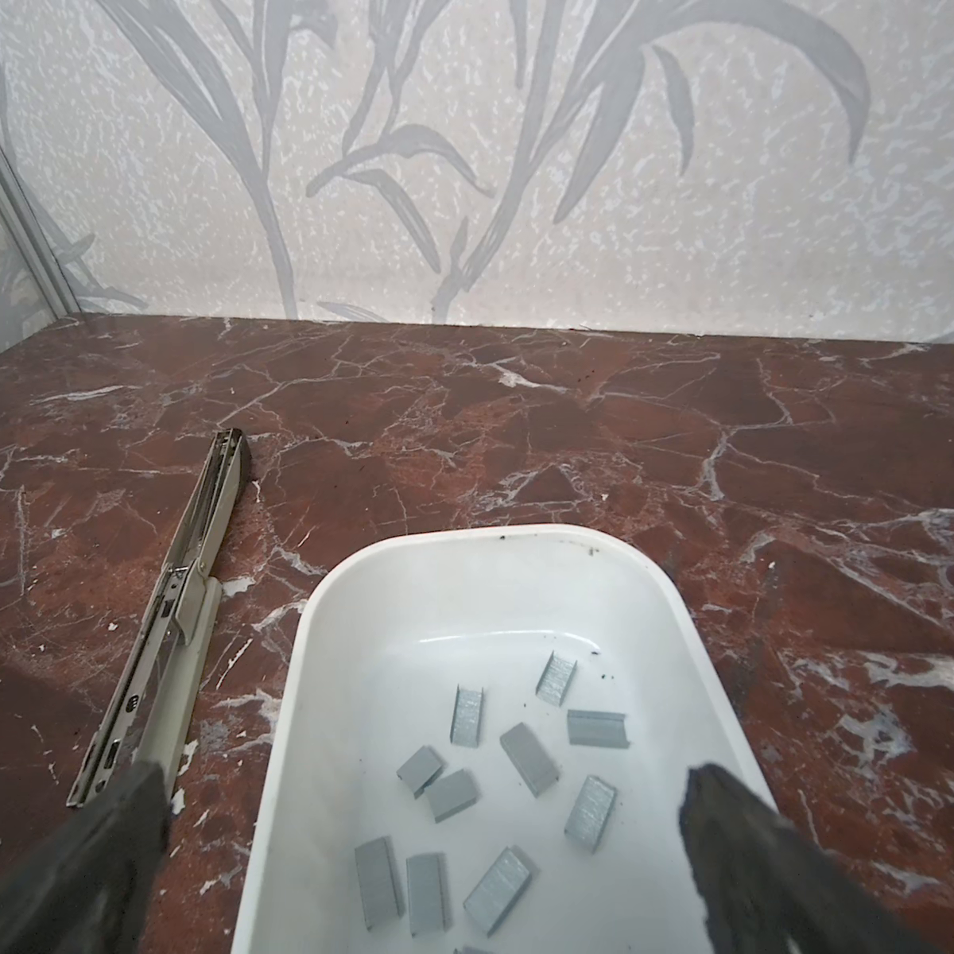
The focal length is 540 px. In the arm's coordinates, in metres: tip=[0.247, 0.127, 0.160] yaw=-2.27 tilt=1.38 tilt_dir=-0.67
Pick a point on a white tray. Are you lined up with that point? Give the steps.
White tray: at (303, 661)
Spot straight below the gripper: below the picture
Error right in the picture ≈ -0.058 m
Error up in the picture ≈ 0.091 m
Picture right, in the arm's axes = (cos(yaw), sin(yaw)) = (cos(-2.27), sin(-2.27)) = (-0.644, -0.765)
Picture up, in the arm's axes = (-sin(yaw), cos(yaw)) = (0.765, -0.644)
Move = error right × picture right + error up × picture up = -0.058 × (-0.644, -0.765) + 0.091 × (0.765, -0.644) = (0.107, -0.014) m
Goal = tip + move = (0.247, 0.127) + (0.107, -0.014) = (0.354, 0.113) m
Distance to move = √(0.107² + (-0.014)²) = 0.108 m
Lined up (within 0.02 m)? 0.108 ≥ 0.02, so no
